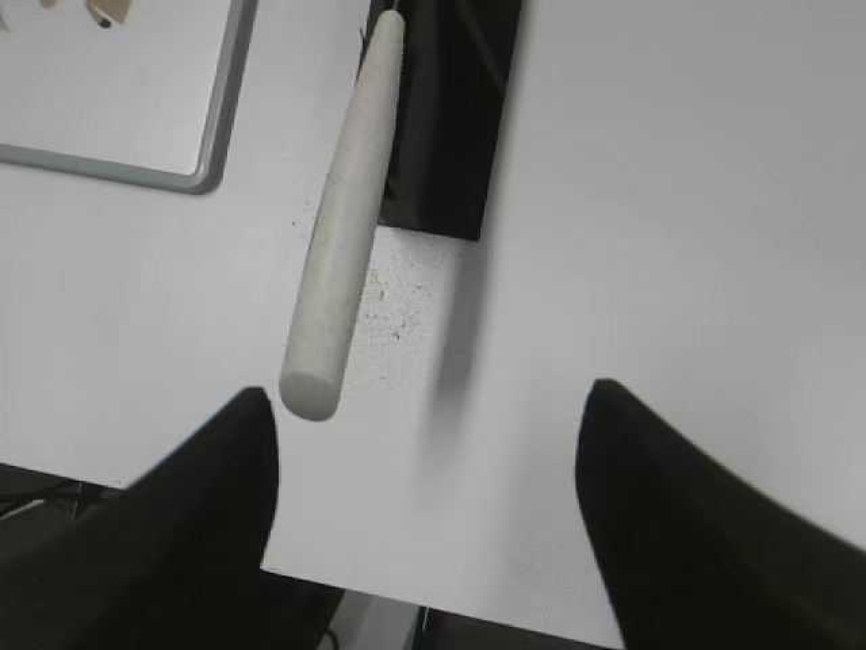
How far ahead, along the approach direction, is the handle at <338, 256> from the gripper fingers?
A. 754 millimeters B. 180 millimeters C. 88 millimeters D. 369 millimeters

C

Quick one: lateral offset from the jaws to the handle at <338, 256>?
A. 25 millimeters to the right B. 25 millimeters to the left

B

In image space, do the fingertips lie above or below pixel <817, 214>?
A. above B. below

B

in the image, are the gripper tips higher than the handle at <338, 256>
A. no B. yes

A

